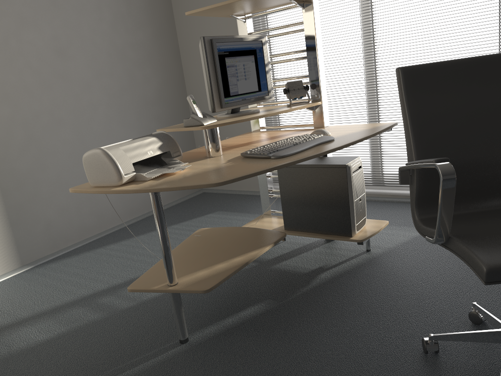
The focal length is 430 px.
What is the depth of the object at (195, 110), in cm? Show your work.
Endpoints: (183, 120), (216, 120)
Actual size ≈ 16.6 cm
Size in the image = 216 - 183 = 33 px
Distance from the camera = focal length * actual size / size in the image = 430 * 16.6 / 33 = 216.3 cm
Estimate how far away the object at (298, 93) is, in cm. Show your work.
Endpoints: (283, 92), (309, 87)
Actual size ≈ 15.7 cm
Size in the image = sqrt((309 - 283)^2 + (92 - 87)^2) = 26 px
Distance from the camera = focal length * actual size / size in the image = 430 * 15.7 / 26 = 259.7 cm
